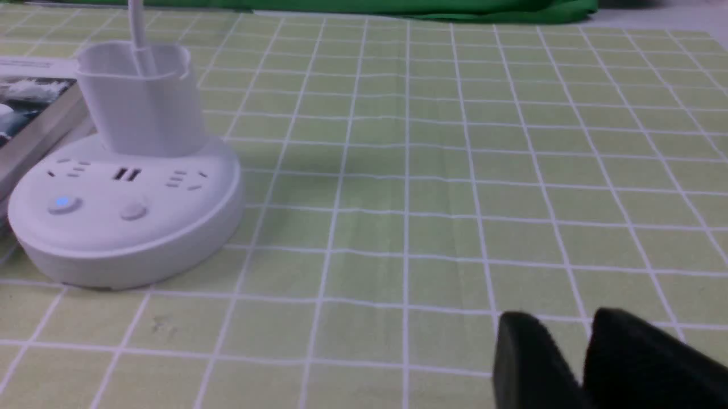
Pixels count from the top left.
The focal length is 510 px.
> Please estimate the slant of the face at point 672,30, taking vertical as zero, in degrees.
~90 deg.
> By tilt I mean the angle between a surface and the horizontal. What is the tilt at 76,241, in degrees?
~14 deg.
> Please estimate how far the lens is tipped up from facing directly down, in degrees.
~50 deg.
